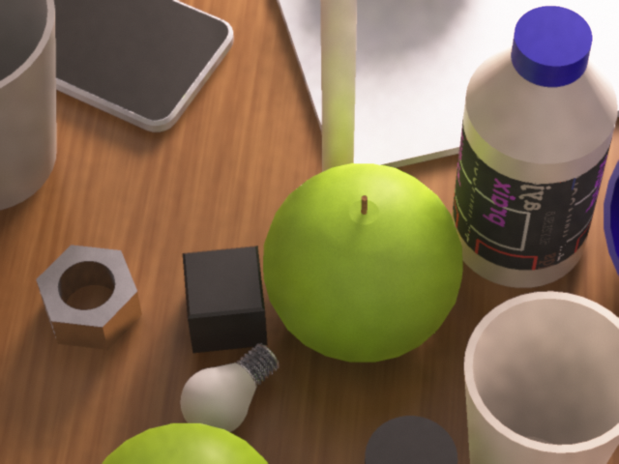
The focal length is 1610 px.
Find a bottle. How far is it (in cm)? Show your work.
Pixel: (533, 151)
Edge pixels: (460, 135), (607, 156)
Apparent size = √((607 − 460)² + (156 − 135)²) = 148 px
Actual size ≈ 6.0 cm
Depth = focal length × actual size / apparent size = 1610 × 6.0 / 148 = 65.3 cm
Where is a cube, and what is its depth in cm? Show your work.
Pixel: (224, 299)
Edge pixels: (219, 250), (229, 349)
Apparent size = √((229 − 219)² + (349 − 250)²) = 100 px
Actual size ≈ 4.3 cm
Depth = focal length × actual size / apparent size = 1610 × 4.3 / 100 = 69.2 cm
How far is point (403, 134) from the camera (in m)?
0.750
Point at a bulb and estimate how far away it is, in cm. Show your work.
Pixel: (226, 390)
Edge pixels: (204, 369), (251, 400)
Apparent size = √((251 − 204)² + (400 − 369)²) = 56 px
Actual size ≈ 2.3 cm
Depth = focal length × actual size / apparent size = 1610 × 2.3 / 56 = 66.1 cm
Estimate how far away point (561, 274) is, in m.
0.710
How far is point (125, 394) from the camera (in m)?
0.684
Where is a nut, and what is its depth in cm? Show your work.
Pixel: (78, 275)
Edge pixels: (70, 245), (109, 348)
Apparent size = √((109 − 70)² + (348 − 245)²) = 110 px
Actual size ≈ 4.8 cm
Depth = focal length × actual size / apparent size = 1610 × 4.8 / 110 = 70.3 cm
